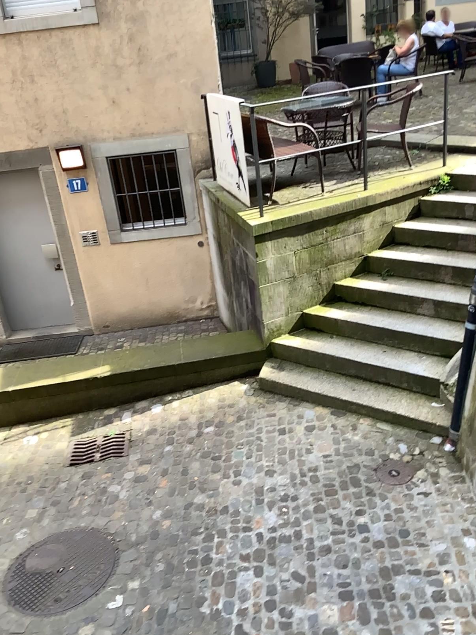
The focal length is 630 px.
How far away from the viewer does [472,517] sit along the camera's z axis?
383 centimetres

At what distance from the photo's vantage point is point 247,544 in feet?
13.0

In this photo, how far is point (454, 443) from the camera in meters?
4.43

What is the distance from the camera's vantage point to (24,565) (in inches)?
162

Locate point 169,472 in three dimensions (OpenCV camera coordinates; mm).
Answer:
(-519, 1186, 4805)

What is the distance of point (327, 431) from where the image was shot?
4.96m

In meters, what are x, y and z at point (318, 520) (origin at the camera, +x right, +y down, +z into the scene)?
(0.52, 1.32, 4.06)

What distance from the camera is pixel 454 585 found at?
3.42 m

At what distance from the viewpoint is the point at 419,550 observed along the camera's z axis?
3693 mm

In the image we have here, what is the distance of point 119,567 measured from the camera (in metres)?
3.96

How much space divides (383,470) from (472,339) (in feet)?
3.61

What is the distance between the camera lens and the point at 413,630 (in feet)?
10.5

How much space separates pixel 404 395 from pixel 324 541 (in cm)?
153

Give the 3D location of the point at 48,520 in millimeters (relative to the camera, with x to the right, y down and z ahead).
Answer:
(-1343, 1436, 4472)
